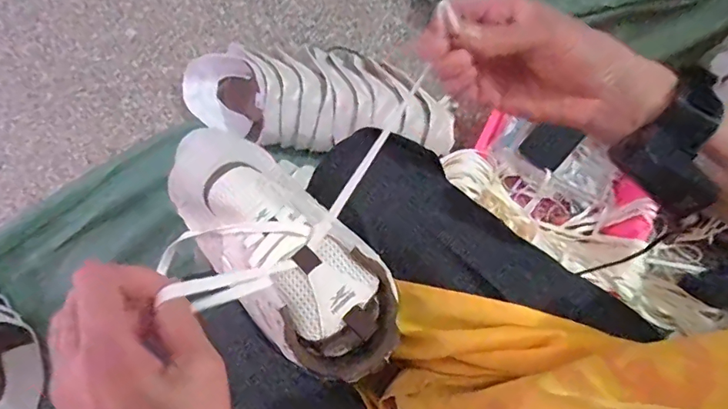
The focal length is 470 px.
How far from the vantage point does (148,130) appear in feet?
2.932

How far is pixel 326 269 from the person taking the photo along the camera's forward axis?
34.9 centimetres

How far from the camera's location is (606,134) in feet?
1.084

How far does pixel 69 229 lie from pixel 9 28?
1.558 feet

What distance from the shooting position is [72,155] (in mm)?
872

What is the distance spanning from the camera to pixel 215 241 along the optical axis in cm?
38.9

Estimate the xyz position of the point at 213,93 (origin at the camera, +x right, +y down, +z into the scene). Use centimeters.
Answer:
(-27.8, -20.5, 86.6)

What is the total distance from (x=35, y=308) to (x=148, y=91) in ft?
1.427

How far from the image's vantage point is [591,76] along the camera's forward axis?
12.24 inches

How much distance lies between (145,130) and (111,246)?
0.226m

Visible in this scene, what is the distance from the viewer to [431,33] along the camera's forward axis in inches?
12.37

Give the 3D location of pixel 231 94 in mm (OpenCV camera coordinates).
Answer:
(-243, -202, 859)

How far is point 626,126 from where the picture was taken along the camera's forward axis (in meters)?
0.320

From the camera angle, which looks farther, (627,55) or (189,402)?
(627,55)

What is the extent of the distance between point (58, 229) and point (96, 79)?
0.311 meters

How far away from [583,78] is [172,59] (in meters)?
0.854

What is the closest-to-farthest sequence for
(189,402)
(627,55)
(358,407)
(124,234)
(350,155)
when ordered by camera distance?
(189,402) → (627,55) → (358,407) → (350,155) → (124,234)

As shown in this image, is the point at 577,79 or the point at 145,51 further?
the point at 145,51

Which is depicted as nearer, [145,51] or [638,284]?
[638,284]

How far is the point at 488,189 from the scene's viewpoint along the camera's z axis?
0.739m

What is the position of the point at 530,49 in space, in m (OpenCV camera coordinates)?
(0.110, -0.103, 0.311)

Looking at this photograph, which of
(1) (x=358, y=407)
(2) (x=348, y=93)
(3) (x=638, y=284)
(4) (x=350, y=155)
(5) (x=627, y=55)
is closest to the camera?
(5) (x=627, y=55)

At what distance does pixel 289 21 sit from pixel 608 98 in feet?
2.639
